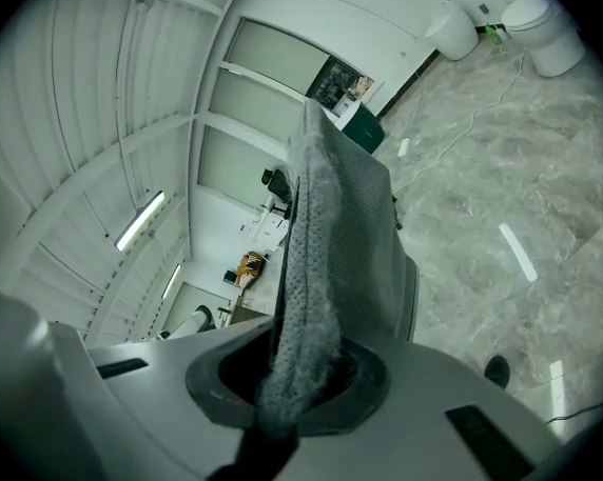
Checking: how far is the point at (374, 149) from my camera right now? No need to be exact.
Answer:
The point at (374, 149) is at a depth of 1.8 m.
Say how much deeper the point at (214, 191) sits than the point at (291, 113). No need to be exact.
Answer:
The camera's distance to the point at (214, 191) is greater than its distance to the point at (291, 113) by 1.3 m.
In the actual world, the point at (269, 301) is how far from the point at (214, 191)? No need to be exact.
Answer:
Between the point at (269, 301) and the point at (214, 191), the distance is 2.9 m.
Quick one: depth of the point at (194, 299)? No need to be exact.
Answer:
The photo places the point at (194, 299) at a depth of 5.2 m.
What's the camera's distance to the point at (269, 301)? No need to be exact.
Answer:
Looking through the camera, the point at (269, 301) is about 3.2 m away.
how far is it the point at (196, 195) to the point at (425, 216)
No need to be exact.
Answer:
In the real scene, the point at (196, 195) and the point at (425, 216) are separated by 4.4 m, point to point.
